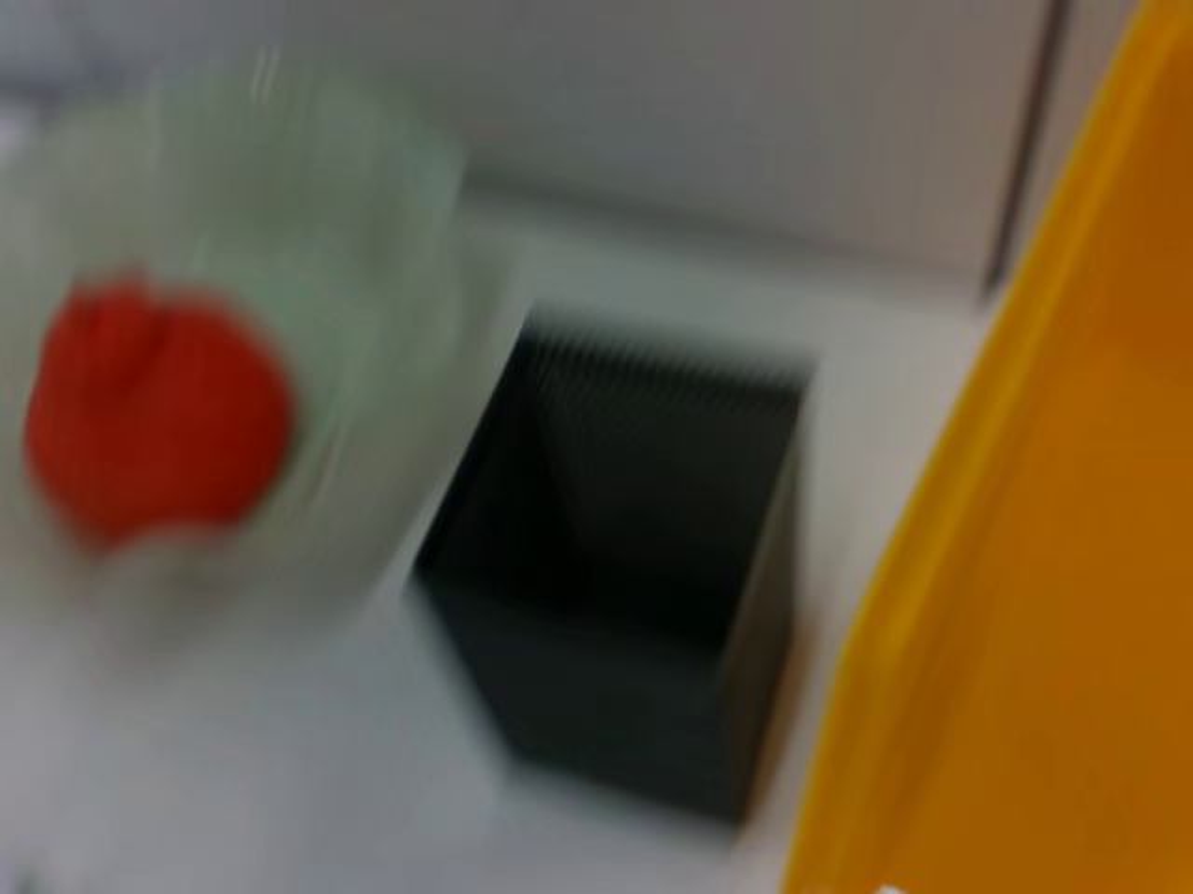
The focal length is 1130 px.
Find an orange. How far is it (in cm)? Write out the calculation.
Location: (161, 414)
Edges: (126, 544), (193, 295)
Size in the image = √((193 - 126)² + (544 - 295)²) = 258 px
Physical size ≈ 8.2 cm
Distance = focal length · physical size / size in the image = 1130 · 8.2 / 258 = 35.9 cm
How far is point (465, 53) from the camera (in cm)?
42.9
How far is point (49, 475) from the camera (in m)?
0.36
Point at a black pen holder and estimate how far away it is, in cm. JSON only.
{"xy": [627, 596], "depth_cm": 34.4}
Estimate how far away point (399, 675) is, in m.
0.35
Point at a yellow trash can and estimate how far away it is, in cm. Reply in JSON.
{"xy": [1024, 615], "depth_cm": 32.5}
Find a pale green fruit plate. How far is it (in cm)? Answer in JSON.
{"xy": [353, 205], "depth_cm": 42.6}
